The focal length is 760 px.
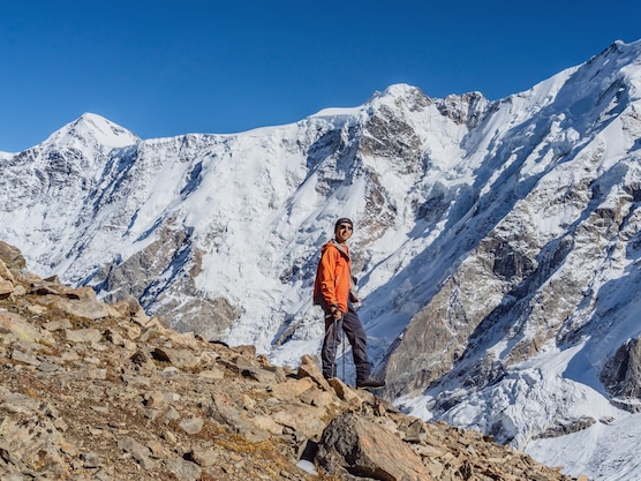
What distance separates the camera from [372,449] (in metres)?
10.1

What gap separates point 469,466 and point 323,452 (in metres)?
2.72

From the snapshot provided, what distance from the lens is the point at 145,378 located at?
1121 cm

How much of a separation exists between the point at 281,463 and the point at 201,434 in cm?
110

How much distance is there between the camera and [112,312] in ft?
48.8

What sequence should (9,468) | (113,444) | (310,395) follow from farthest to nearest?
(310,395)
(113,444)
(9,468)

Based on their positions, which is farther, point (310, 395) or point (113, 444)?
point (310, 395)

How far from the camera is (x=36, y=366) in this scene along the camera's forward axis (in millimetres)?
10476

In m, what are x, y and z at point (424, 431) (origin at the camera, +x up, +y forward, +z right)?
(-3.22, 12.78, 1.75)

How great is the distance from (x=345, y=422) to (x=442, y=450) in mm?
2508

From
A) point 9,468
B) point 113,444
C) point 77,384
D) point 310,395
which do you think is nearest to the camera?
point 9,468

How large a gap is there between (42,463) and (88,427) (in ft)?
3.96

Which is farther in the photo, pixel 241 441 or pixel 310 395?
pixel 310 395

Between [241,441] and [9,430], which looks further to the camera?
[241,441]

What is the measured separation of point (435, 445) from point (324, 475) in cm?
308

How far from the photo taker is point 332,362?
1439 centimetres

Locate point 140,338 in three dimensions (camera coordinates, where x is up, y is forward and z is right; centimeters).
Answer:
(-179, 1393, -329)

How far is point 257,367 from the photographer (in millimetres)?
13798

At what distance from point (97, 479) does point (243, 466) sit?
6.68ft

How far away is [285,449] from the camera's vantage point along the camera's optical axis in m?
10.3

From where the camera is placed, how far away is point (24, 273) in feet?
52.8

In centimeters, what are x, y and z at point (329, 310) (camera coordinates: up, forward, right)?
(-131, 1416, 16)

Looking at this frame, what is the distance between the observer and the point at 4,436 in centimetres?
785
